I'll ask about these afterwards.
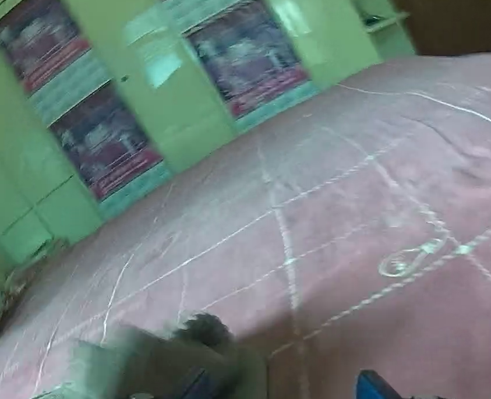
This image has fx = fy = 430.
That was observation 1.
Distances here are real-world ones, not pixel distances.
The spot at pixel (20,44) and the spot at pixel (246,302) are 193.9 centimetres apart.
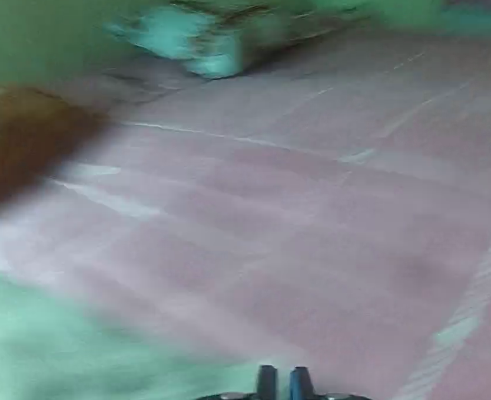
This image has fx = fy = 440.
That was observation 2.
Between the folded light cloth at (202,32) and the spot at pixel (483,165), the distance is 68.6 centimetres.
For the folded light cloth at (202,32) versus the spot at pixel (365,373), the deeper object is the folded light cloth at (202,32).
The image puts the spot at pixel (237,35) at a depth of 84.2 centimetres.
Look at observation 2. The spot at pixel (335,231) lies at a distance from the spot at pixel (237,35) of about 69.9 centimetres.
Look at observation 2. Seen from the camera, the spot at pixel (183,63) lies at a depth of 84.1 centimetres.
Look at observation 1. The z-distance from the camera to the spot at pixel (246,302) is 41.6 centimetres.
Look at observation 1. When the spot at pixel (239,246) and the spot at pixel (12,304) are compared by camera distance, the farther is the spot at pixel (12,304).
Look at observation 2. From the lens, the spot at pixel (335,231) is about 24.0 centimetres away.
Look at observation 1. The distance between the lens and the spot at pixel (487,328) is 21.2 centimetres.
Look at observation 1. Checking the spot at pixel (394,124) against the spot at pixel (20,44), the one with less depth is the spot at pixel (394,124).
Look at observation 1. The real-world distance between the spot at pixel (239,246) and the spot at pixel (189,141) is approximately 141.3 centimetres.
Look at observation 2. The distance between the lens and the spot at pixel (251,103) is 50.1 centimetres.
